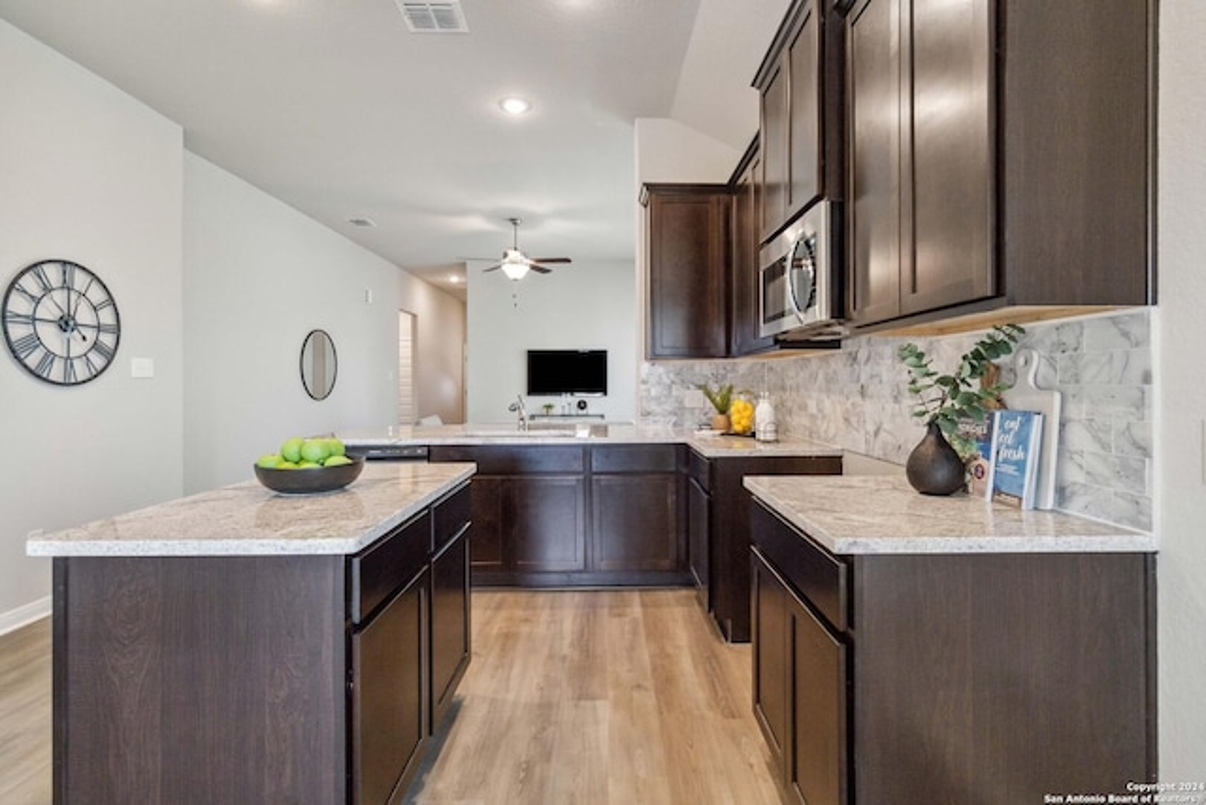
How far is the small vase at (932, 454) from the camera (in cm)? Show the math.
Edges: (934, 421), (934, 496)
True size ≈ 19.7 cm
Size in pixels = 496 - 421 = 75 px
Focal length ≈ 630 px
Depth = focal length · true size / size in pixels = 630 · 19.7 / 75 = 165.5 cm
